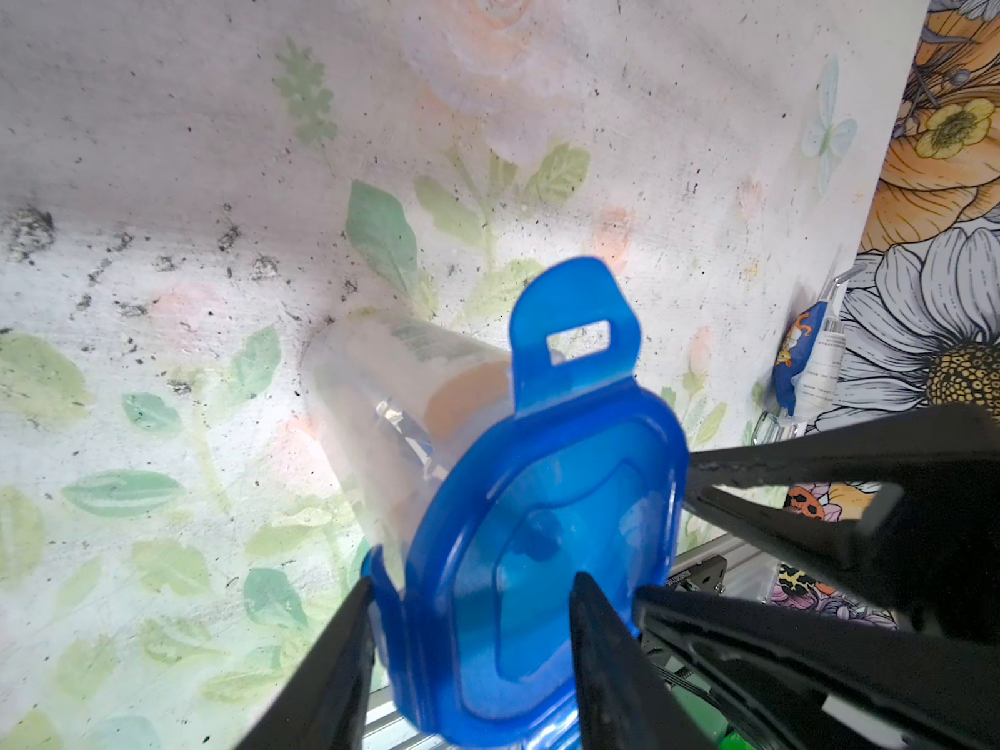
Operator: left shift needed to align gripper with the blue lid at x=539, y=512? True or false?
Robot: false
